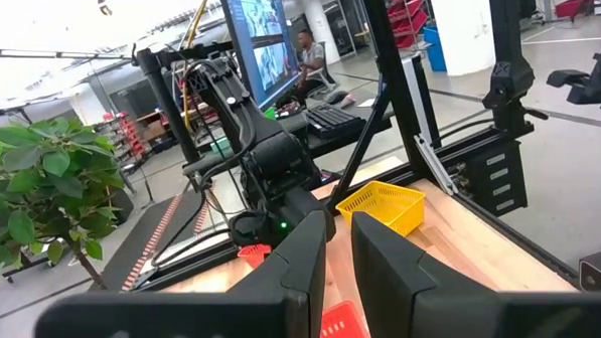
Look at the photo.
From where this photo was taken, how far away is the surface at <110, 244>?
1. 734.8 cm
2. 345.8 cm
2. 345.8 cm
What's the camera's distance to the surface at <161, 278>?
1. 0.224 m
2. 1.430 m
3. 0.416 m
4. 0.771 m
4. 0.771 m
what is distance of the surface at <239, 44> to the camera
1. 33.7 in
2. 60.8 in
1. 33.7 in
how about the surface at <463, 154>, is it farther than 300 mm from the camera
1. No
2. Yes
2. Yes
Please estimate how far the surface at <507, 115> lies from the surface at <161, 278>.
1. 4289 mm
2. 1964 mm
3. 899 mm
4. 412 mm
3. 899 mm
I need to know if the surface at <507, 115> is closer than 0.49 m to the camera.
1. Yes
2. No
2. No
